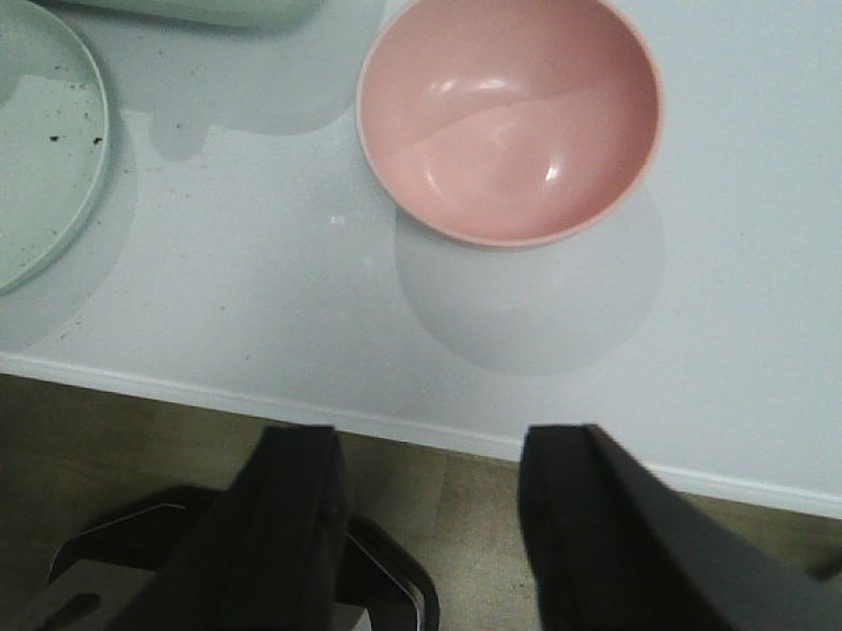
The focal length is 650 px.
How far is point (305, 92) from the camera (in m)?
0.36
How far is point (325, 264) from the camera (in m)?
0.34
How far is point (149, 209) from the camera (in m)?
0.34
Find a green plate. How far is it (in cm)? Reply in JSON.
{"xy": [54, 105], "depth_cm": 35.5}
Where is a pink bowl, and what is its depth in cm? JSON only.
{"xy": [509, 112], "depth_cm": 34.2}
